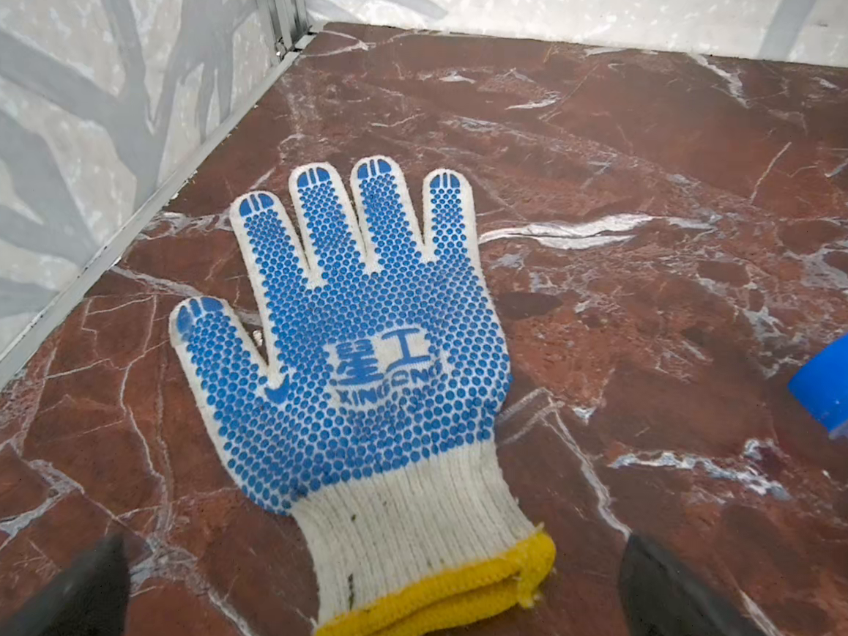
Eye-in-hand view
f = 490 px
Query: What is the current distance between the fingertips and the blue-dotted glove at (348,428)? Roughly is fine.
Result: Distance is 9 cm.
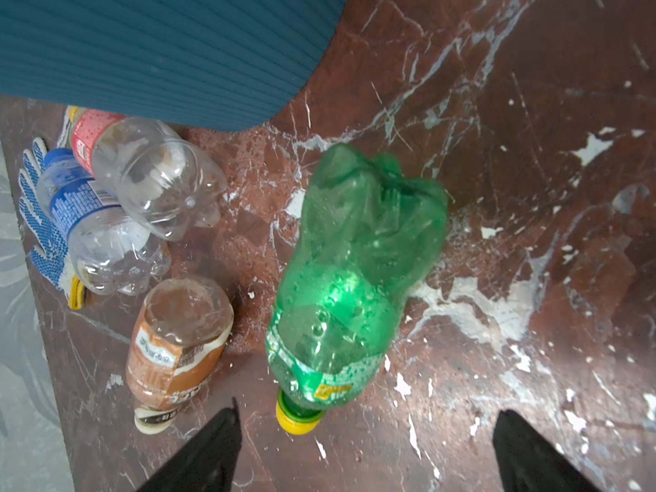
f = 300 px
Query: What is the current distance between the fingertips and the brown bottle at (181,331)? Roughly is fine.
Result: Distance is 15 cm.
